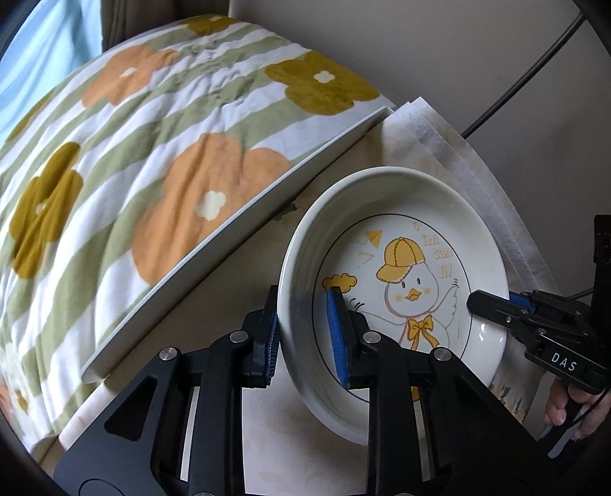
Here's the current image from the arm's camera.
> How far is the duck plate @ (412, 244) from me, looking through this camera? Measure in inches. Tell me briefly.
Close to 5.8in.
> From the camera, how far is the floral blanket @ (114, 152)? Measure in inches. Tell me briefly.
Close to 12.8in.
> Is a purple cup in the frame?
No
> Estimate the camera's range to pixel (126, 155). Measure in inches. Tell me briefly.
Approximately 12.9in.
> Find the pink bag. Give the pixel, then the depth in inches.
I'd need a view that shows the pink bag, and this one doesn't.
